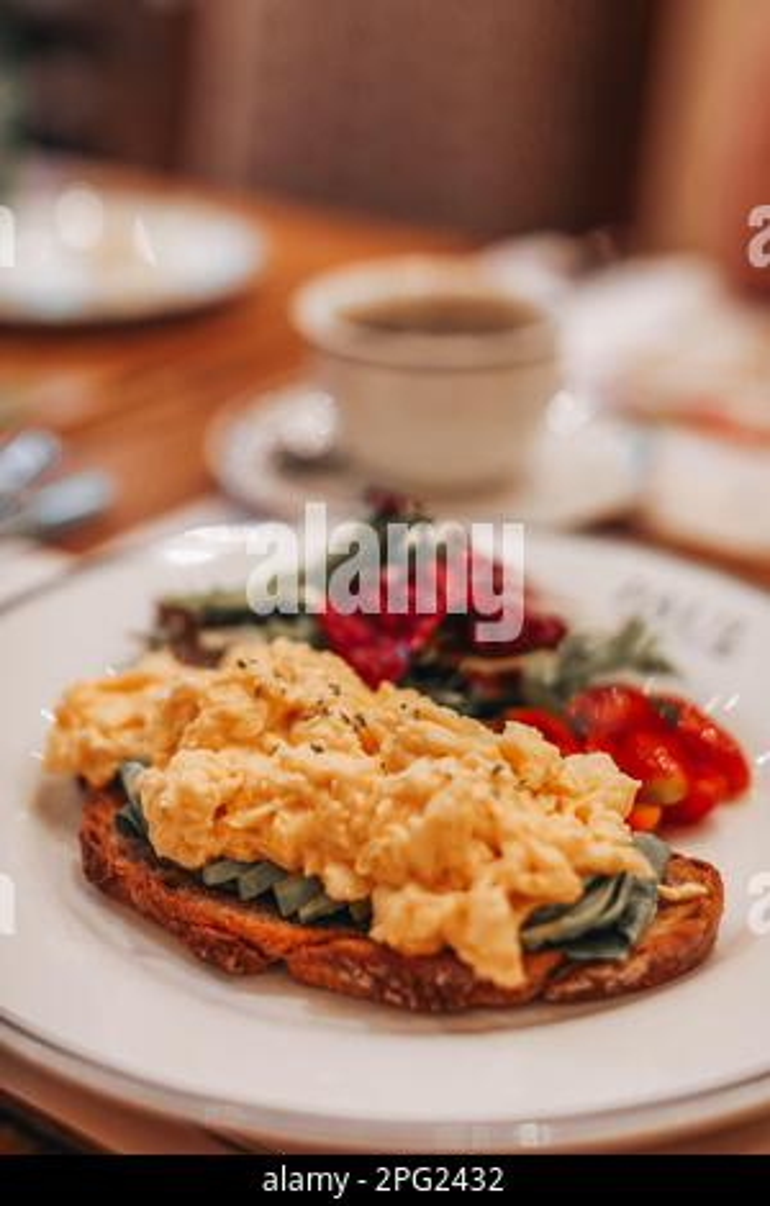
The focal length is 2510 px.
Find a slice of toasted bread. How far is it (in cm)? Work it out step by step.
Pixel: (368, 958)
Edge pixels: (91, 881), (696, 963)
Span in pixels = √((696 − 91)² + (963 − 881)²) = 611 px
True span ≈ 14.2 cm
Depth = focal length × true span / span in pixels = 2510 × 14.2 / 611 = 58.3 cm
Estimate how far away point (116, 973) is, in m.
0.576
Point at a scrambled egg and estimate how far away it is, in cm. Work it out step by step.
Pixel: (355, 791)
Edge pixels: (62, 704), (648, 873)
Span in pixels = √((648 − 62)² + (873 − 704)²) = 610 px
True span ≈ 14.1 cm
Depth = focal length × true span / span in pixels = 2510 × 14.1 / 610 = 58.0 cm
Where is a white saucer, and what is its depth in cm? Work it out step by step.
Pixel: (545, 496)
Edge pixels: (206, 450), (642, 475)
Span in pixels = √((642 − 206)² + (475 − 450)²) = 437 px
True span ≈ 15.1 cm
Depth = focal length × true span / span in pixels = 2510 × 15.1 / 437 = 86.7 cm
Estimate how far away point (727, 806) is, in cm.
65.1
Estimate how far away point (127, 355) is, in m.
0.977
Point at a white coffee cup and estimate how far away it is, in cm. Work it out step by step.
Pixel: (429, 370)
Edge pixels: (306, 286), (530, 442)
Span in pixels = √((530 − 306)² + (442 − 286)²) = 273 px
True span ≈ 9.1 cm
Depth = focal length × true span / span in pixels = 2510 × 9.1 / 273 = 83.7 cm
